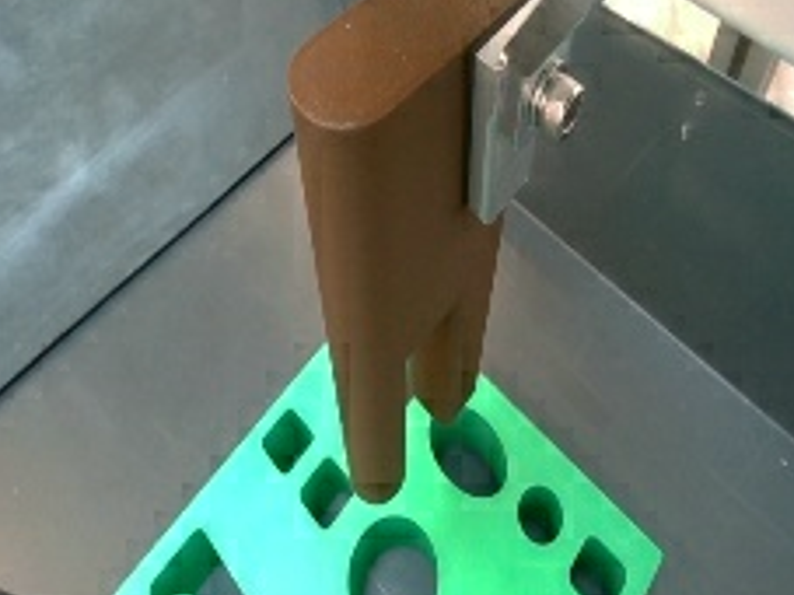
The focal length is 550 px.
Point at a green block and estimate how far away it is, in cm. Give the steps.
Location: (547, 565)
Endpoints: (173, 528), (634, 528)
Span in the image = 634 − 173 = 461 px
Actual span ≈ 28.2 cm
Distance from the camera = focal length × actual span / span in the image = 550 × 28.2 / 461 = 33.6 cm
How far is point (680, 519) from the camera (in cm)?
37.1
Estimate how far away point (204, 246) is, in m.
0.501
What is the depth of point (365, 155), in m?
0.108
